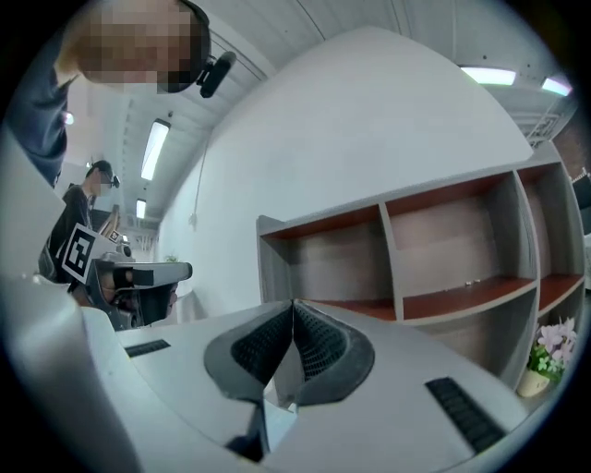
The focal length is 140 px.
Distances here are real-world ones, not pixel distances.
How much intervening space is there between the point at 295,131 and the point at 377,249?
0.61 meters

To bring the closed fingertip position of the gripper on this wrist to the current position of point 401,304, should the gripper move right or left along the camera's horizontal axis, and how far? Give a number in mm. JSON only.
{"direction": "right", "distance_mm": 184}

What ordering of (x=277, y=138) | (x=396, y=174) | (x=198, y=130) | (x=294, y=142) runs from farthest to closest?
(x=198, y=130) > (x=277, y=138) > (x=294, y=142) > (x=396, y=174)

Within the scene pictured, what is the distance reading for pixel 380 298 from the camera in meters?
0.31

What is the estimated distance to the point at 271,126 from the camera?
0.68 m

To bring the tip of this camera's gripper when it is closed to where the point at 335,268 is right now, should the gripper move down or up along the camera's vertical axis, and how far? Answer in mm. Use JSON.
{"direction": "down", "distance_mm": 43}

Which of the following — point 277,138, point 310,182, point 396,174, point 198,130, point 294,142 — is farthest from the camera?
point 198,130

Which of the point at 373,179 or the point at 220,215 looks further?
the point at 220,215

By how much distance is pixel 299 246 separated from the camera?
0.46 m

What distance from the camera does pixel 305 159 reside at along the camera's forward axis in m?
0.51

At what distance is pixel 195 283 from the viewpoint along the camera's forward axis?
3.133 feet

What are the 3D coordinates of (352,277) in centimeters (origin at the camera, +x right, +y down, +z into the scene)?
(15.6, 11.7, 35.7)

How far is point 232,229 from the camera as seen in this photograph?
2.382 ft

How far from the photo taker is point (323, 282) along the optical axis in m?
0.40

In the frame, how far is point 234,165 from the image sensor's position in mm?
829

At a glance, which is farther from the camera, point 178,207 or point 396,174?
point 178,207

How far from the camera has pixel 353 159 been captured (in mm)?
401

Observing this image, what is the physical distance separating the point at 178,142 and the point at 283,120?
1.92m

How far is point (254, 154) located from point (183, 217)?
1267 millimetres

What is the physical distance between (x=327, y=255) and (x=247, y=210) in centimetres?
46.7

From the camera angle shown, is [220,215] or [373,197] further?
[220,215]

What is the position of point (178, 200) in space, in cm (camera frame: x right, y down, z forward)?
(-170.1, -49.6, 166.5)

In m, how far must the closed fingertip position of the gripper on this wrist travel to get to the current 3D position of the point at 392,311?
0.25

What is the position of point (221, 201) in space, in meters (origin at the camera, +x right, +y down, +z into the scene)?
(-0.489, -0.218, 0.848)

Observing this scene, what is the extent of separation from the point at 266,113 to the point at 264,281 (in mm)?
1009

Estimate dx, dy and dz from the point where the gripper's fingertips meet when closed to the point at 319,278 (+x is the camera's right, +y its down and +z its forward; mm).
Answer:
(79, 80, 303)

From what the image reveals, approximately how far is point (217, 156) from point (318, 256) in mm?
1243
